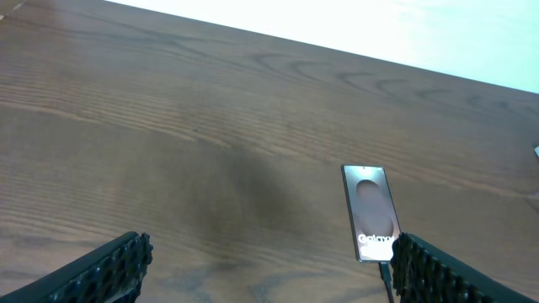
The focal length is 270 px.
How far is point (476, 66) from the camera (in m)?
0.675
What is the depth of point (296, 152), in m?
0.485
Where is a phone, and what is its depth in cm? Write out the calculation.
Position in the image: (371, 207)
Endpoints: (365, 165), (381, 261)
Size in pixels = √((381 - 365)² + (261 - 165)²) = 97 px
Actual size ≈ 16.1 cm
Depth = focal length × actual size / size in pixels = 270 × 16.1 / 97 = 44.8 cm
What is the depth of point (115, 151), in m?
0.429
